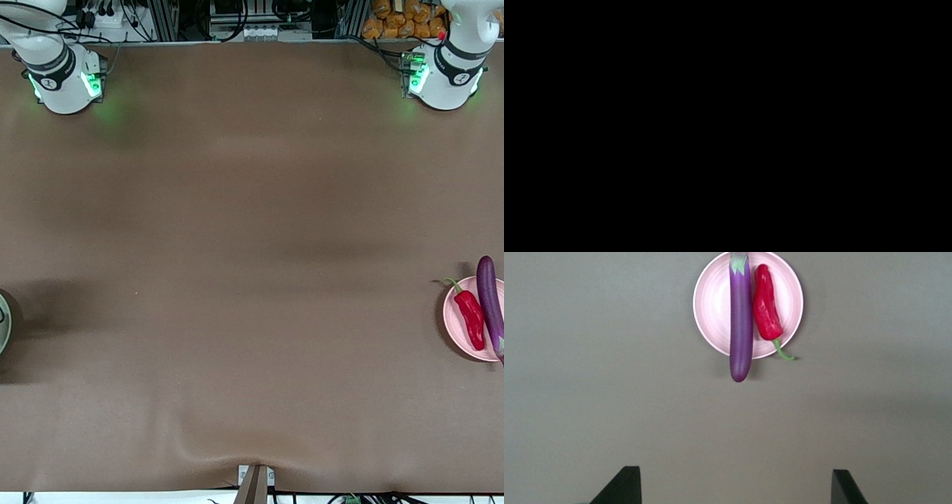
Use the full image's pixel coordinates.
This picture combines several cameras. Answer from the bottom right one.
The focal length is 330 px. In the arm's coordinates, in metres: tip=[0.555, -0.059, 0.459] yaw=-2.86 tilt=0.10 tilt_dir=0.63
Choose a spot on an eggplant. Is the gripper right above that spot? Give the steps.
Eggplant: pixel (741, 315)
Where the gripper would land: (773, 368)
Offset right in the picture ≈ -0.051 m
Offset up in the picture ≈ 0.098 m
Picture right, in the arm's axes = (cos(yaw), sin(yaw)) = (cos(-2.86), sin(-2.86)) = (-0.961, -0.278)
Picture up, in the arm's axes = (-sin(yaw), cos(yaw)) = (0.278, -0.961)
Move = offset right × picture right + offset up × picture up = -0.051 × (-0.961, -0.278) + 0.098 × (0.278, -0.961) = (0.076, -0.080) m
Target = tip + move = (0.555, -0.059) + (0.076, -0.080) = (0.631, -0.139) m
Distance to move = √(0.076² + (-0.080)²) = 0.110 m
Lined up (within 0.02 m)? 0.110 ≥ 0.02, so no
